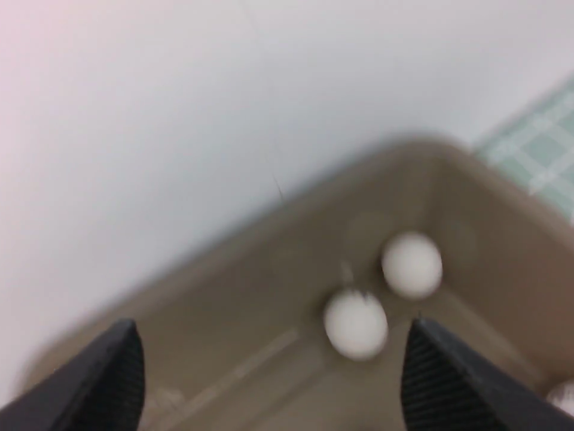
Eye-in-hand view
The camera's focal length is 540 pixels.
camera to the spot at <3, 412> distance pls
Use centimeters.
7.7
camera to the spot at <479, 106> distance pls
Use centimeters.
42.2
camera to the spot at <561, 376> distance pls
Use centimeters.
33.9
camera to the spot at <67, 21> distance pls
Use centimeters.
18.2
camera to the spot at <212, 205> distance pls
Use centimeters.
29.5
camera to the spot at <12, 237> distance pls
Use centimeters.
22.3
